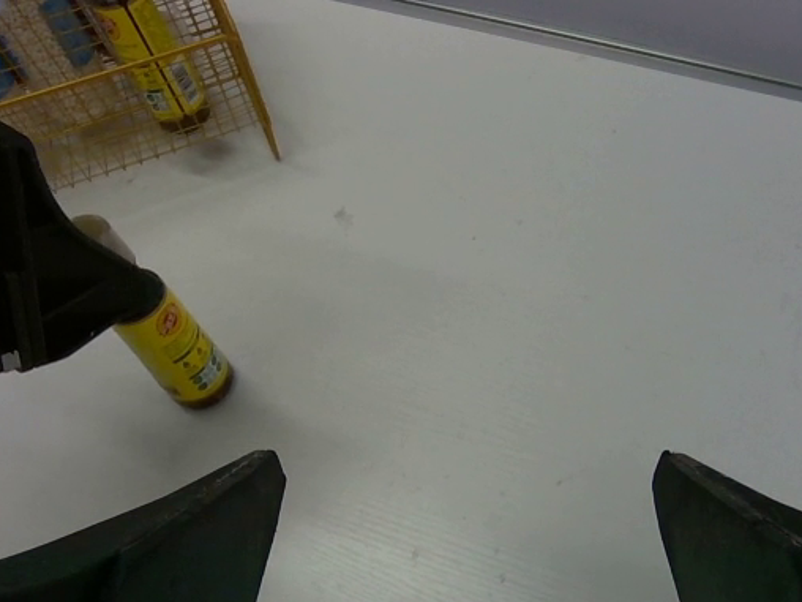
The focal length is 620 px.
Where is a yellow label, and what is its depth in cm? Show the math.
Location: (179, 354)
Opposite edges: (150, 372), (201, 330)
Apparent size = sqrt((201 - 150)**2 + (372 - 330)**2) = 66 px
True size ~ 3.9 cm
Distance = focal length * true size / apparent size = 620 * 3.9 / 66 = 36.6 cm
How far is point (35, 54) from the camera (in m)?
0.450
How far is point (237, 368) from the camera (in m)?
0.432
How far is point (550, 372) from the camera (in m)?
0.421
